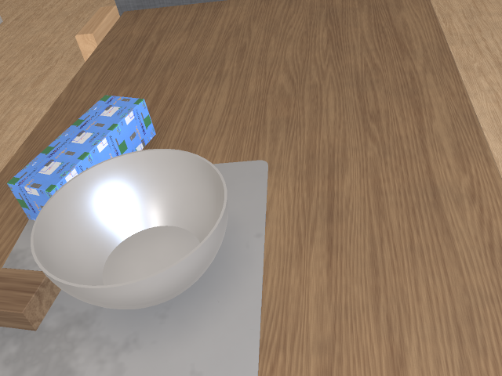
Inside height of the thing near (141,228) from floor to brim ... 6.6 centimetres
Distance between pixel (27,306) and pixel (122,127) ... 22.3 centimetres
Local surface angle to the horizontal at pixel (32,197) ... 90 degrees
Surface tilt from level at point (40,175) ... 0 degrees
